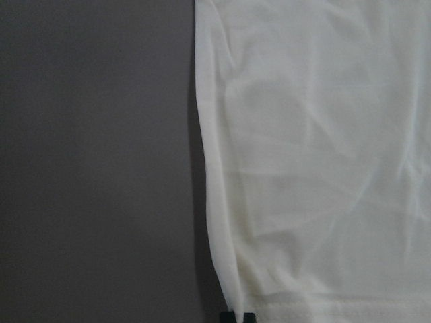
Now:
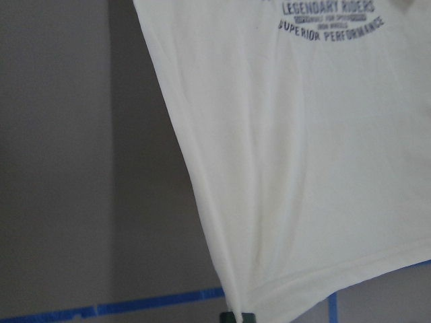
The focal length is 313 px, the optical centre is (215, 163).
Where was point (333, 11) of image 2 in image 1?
out of view
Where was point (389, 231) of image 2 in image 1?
out of view
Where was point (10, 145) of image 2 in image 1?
[4, 198]
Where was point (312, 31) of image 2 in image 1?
out of view
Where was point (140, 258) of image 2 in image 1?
out of view
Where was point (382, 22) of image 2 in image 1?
out of view
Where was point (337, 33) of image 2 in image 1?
out of view
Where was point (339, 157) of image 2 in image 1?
out of view
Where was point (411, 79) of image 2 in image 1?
out of view
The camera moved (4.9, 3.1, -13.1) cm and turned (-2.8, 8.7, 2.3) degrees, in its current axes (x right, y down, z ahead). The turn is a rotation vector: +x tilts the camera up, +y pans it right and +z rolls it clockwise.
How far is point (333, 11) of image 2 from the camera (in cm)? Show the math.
In image 1: out of view, so can't triangulate
Depth by eye ≈ 32.8 cm
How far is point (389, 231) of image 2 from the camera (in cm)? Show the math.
In image 1: out of view, so can't triangulate
Depth by eye ≈ 31.9 cm
